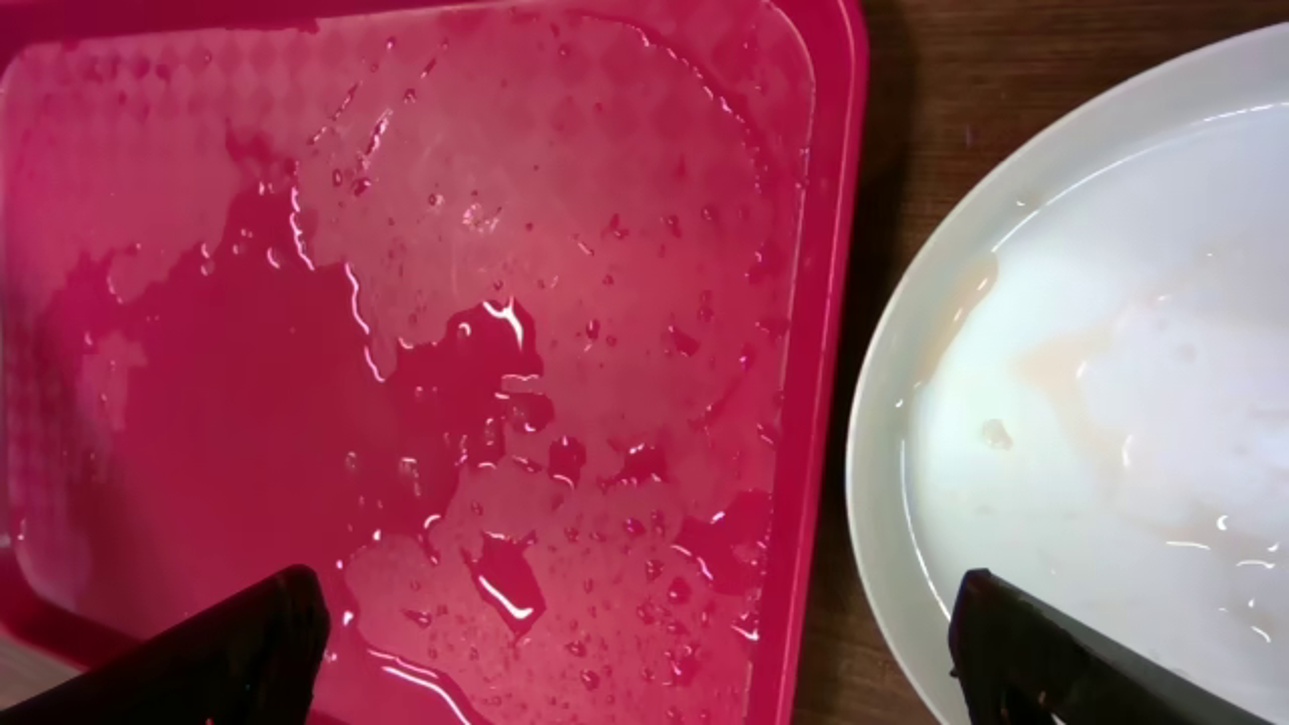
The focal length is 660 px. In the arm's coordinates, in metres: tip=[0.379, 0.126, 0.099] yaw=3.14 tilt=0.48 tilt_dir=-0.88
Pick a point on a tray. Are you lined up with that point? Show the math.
Tray: at (405, 242)
Where the gripper would land: (752, 455)
Gap right in the picture: about -0.123 m
Gap up in the picture: about 0.068 m
Picture right, in the arm's axes = (cos(yaw), sin(yaw)) = (cos(3.14), sin(3.14)) = (-1.000, 0.002)
Picture up, in the arm's axes = (-sin(yaw), cos(yaw)) = (-0.002, -1.000)
Move = gap right * picture right + gap up * picture up = -0.123 * (-1.000, 0.002) + 0.068 * (-0.002, -1.000) = (0.123, -0.068) m
Goal = tip + move = (0.379, 0.126) + (0.123, -0.068) = (0.502, 0.058) m
Distance to move = sqrt(0.123^2 + (-0.068)^2) = 0.141 m
Lined up (within 0.02 m)? 0.141 >= 0.02, so no
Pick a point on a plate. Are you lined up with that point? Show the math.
Plate: at (1128, 425)
Where the gripper would land: (752, 455)
Gap right in the picture: about 0.094 m
Gap up in the picture: about 0.015 m
Picture right, in the arm's axes = (cos(yaw), sin(yaw)) = (cos(3.14), sin(3.14)) = (-1.000, 0.002)
Picture up, in the arm's axes = (-sin(yaw), cos(yaw)) = (-0.002, -1.000)
Move = gap right * picture right + gap up * picture up = 0.094 * (-1.000, 0.002) + 0.015 * (-0.002, -1.000) = (-0.094, -0.015) m
Goal = tip + move = (0.379, 0.126) + (-0.094, -0.015) = (0.285, 0.111) m
Distance to move = sqrt((-0.094)^2 + (-0.015)^2) = 0.095 m
Lined up (within 0.02 m)? 0.095 >= 0.02, so no
